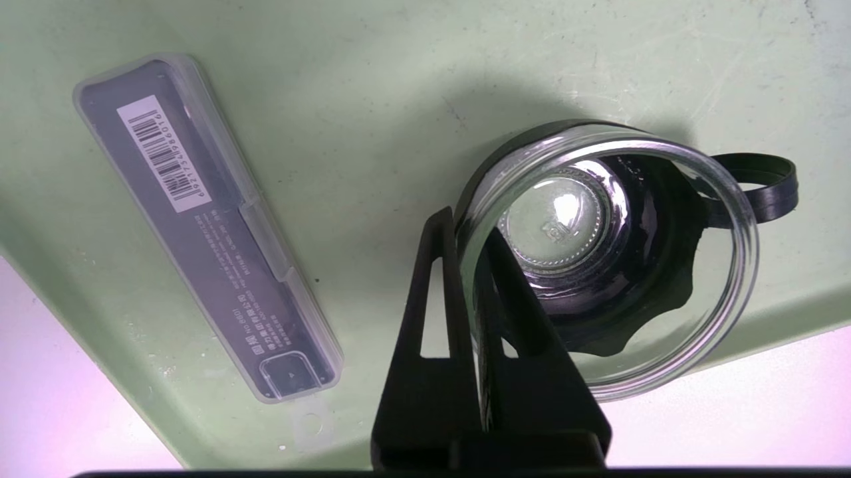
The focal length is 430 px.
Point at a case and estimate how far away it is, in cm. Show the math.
Location: (206, 226)
Edges: (124, 66), (316, 391)
Apparent size = sqrt((316 - 124)^2 + (391 - 66)^2) = 377 px
Real size ≈ 12.4 cm
Depth = focal length * real size / apparent size = 430 * 12.4 / 377 = 14.1 cm
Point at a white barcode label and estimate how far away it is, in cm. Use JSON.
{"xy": [163, 154], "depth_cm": 12.9}
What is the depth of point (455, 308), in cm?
8.3
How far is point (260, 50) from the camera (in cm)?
13.2
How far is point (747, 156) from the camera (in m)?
0.107
